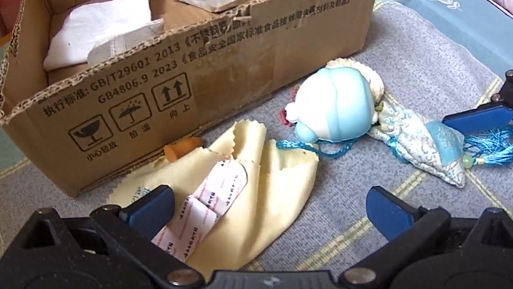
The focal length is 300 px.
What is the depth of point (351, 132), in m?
0.17
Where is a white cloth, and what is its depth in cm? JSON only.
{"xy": [101, 27], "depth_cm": 23.5}
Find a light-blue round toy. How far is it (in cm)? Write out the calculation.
Pixel: (331, 104)
Edge pixels: (329, 68), (331, 142)
Span in pixels = √((331 − 329)² + (142 − 68)²) = 74 px
True span ≈ 4.4 cm
Depth = focal length × true span / span in pixels = 300 × 4.4 / 74 = 17.8 cm
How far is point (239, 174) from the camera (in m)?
0.16
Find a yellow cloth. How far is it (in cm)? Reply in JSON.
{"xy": [258, 193], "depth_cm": 16.3}
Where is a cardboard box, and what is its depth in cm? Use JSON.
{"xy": [210, 71], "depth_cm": 16.2}
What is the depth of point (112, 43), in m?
0.19
